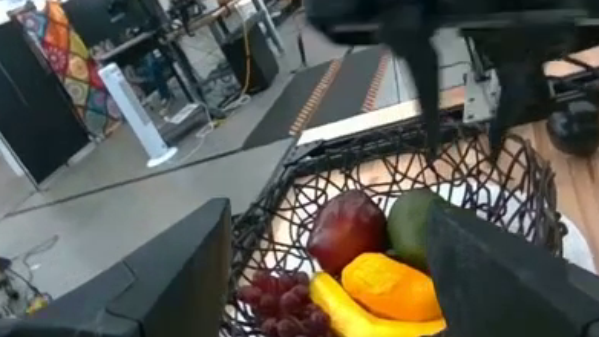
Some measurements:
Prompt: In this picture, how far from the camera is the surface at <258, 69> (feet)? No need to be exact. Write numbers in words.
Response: fourteen feet

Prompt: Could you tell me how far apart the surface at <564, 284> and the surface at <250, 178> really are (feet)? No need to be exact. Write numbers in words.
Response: ten feet

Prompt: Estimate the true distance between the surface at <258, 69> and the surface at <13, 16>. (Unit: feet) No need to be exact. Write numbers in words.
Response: eight feet

